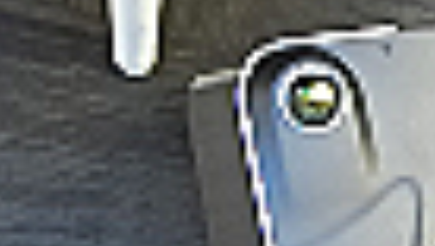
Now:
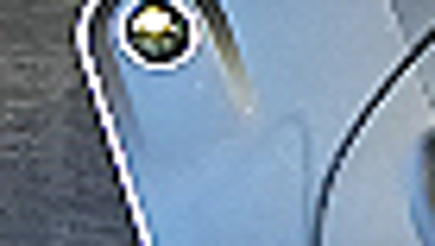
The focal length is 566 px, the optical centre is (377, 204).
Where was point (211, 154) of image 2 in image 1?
[341, 214]
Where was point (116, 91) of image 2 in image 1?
[268, 149]
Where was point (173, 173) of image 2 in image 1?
[308, 226]
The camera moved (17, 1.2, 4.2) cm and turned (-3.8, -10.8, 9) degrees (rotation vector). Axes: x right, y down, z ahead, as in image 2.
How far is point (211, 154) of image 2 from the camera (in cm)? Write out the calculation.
In image 1: (341, 214)
Lens distortion: small
Without the rotation = (341, 214) rotated by (3.8, 10.8, -9) degrees = (447, 174)
Parallax in x = 447 − 211 = 236 px
Pixels from centre = 447 − 377 = 70 px
Depth = (focal length × move right − pixels from centre × move ahead) / parallax = (566 × 17 − 70 × 4.2) / 236 = (9622 − 294) / 236 = 9328 / 236 = 39.5 cm
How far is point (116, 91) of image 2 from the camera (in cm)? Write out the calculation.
In image 1: (268, 149)
Lens distortion: small
Without the rotation = (268, 149) rotated by (3.8, 10.8, -9) degrees = (365, 122)
Parallax in x = 365 − 116 = 249 px
Pixels from centre = 365 − 377 = -12 px
Depth = (focal length × move right − pixels from centre × move ahead) / parallax = (566 × 17 − (-12) × 4.2) / 249 = (9622 − (-50.4)) / 249 = 9672.4 / 249 = 38.8 cm
